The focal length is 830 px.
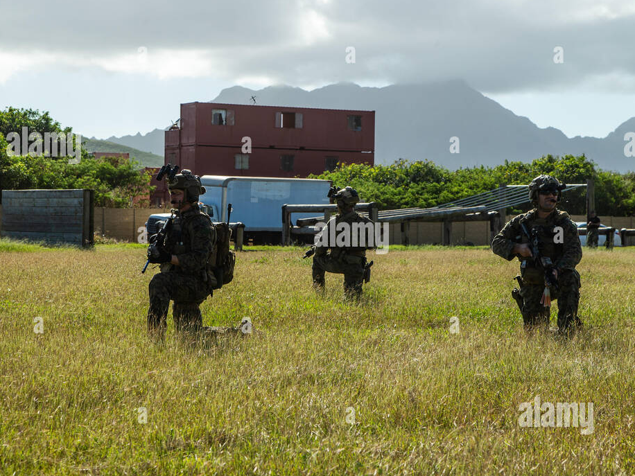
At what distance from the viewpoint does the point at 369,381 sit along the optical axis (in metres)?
6.26

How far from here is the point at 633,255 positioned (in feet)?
86.4

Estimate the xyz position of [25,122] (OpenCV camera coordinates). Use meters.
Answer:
(-20.93, -8.30, 61.09)

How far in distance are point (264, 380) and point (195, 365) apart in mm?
714

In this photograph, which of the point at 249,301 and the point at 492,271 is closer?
the point at 249,301

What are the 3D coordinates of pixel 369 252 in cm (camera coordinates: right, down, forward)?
(149, 42, 2394)

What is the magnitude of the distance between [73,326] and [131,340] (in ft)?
4.74

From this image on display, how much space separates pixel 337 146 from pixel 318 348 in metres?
55.8

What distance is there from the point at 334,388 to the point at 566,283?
377cm

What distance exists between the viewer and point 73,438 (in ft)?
16.0

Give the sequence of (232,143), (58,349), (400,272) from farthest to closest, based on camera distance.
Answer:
(232,143)
(400,272)
(58,349)

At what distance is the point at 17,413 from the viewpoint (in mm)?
5319

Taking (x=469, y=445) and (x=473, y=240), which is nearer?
(x=469, y=445)

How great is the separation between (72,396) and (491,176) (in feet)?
154

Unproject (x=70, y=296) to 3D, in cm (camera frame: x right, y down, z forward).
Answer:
(-361, 85, 1230)

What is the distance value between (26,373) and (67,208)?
2327cm

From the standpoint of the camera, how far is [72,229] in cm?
2856

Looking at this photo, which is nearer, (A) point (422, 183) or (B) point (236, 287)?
(B) point (236, 287)

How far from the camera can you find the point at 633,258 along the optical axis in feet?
79.2

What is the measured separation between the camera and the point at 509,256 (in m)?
9.00

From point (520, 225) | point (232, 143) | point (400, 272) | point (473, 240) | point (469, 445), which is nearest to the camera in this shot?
point (469, 445)

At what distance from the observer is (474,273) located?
17.6 metres

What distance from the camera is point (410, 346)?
8116 mm
